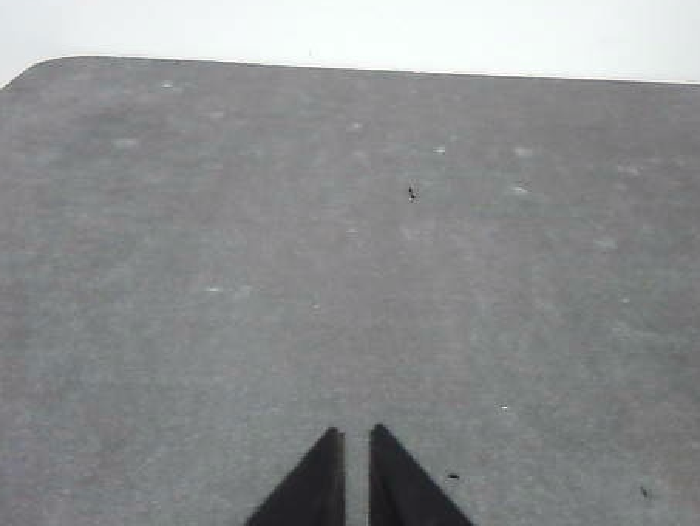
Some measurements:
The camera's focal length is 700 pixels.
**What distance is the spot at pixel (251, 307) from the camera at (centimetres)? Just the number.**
35.9

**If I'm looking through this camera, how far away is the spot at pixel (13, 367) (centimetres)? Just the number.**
31.3

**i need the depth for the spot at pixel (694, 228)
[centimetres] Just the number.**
45.4

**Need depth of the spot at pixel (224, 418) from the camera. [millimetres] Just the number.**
291

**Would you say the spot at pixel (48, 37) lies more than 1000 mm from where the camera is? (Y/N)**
N

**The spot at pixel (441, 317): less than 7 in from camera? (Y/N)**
N

